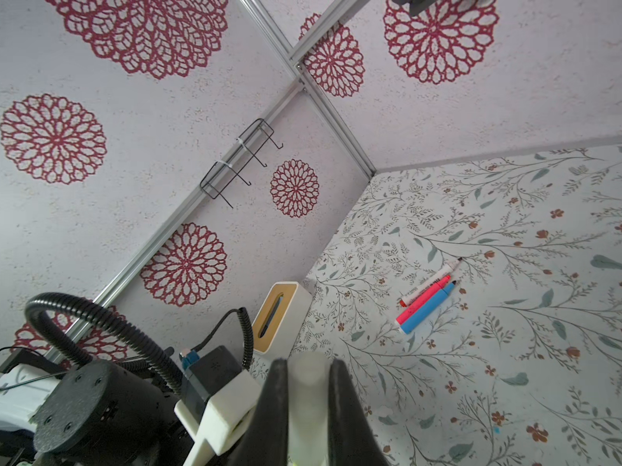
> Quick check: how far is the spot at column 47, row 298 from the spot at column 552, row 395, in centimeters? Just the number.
46.4
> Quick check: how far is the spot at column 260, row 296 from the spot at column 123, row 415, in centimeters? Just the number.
60.4
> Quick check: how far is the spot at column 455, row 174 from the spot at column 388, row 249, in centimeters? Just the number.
22.7
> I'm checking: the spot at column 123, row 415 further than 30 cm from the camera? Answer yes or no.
no
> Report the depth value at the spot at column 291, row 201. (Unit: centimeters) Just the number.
81.5
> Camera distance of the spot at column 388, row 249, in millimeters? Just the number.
609
